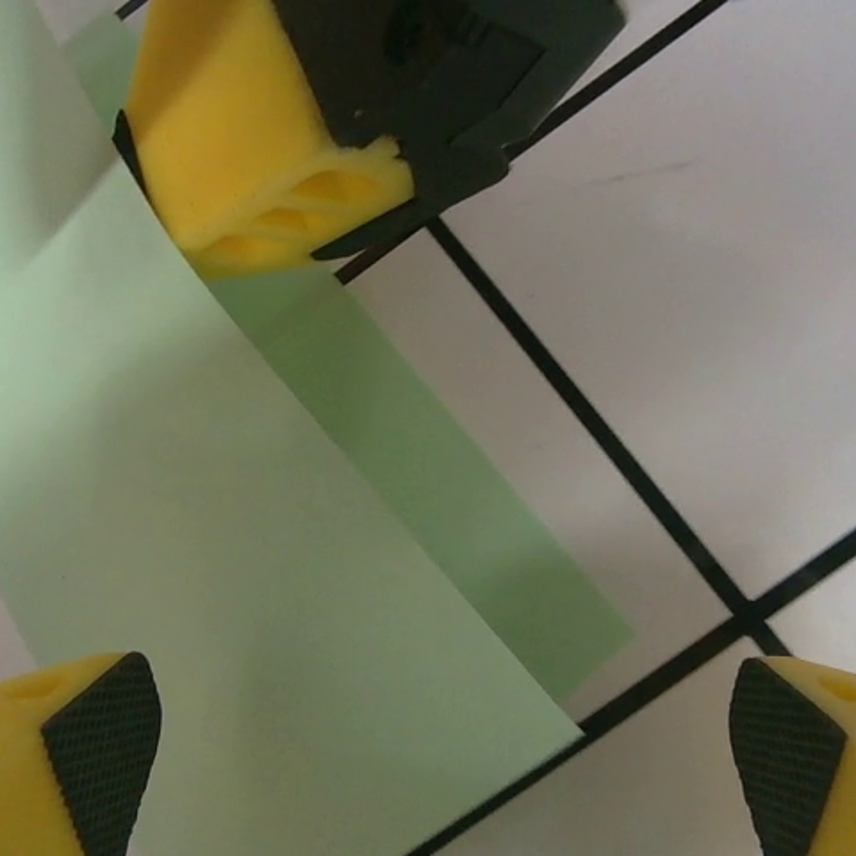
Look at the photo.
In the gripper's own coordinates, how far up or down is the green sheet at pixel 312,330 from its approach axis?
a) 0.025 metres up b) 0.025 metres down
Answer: a
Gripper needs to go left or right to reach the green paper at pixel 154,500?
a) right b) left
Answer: b
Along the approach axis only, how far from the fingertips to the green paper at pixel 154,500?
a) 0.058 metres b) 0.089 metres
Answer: a
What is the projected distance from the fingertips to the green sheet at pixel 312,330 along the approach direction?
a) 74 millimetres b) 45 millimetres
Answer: a
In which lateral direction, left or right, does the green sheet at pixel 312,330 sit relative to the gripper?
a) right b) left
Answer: b
